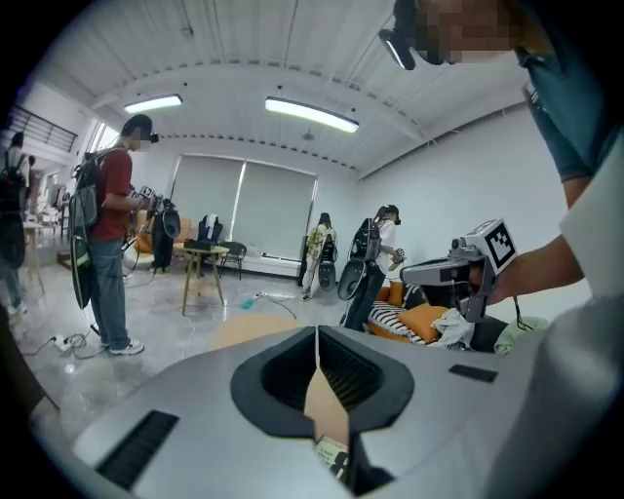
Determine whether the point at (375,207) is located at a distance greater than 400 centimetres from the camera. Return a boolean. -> False
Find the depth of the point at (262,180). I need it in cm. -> 298 centimetres
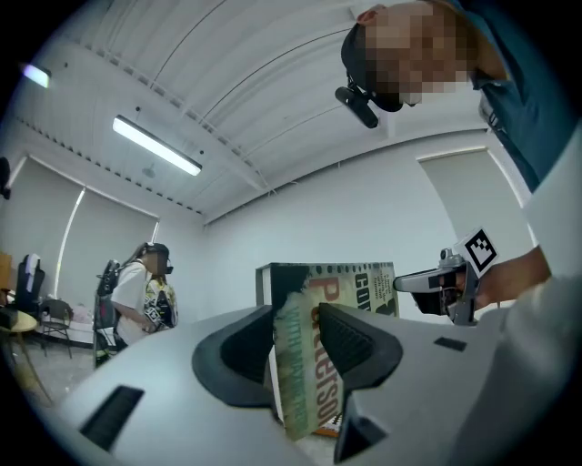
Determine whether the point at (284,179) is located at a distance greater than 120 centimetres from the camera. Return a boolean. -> True
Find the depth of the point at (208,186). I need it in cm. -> 191 centimetres
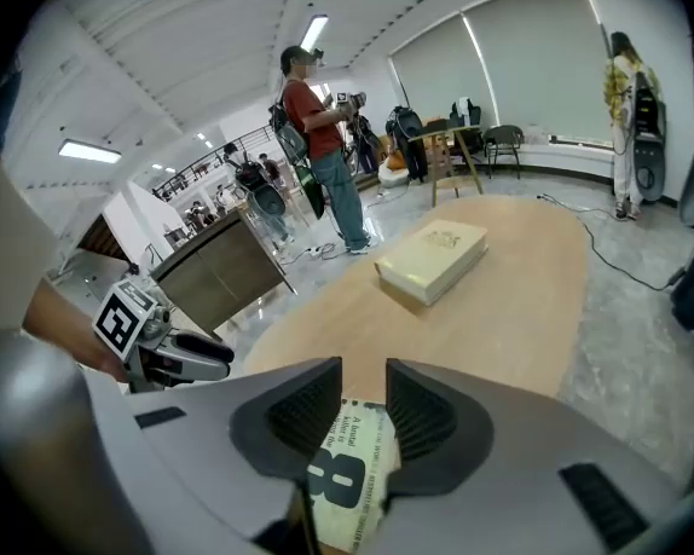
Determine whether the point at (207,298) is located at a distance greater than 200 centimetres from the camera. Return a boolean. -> False
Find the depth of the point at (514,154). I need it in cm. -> 147 centimetres
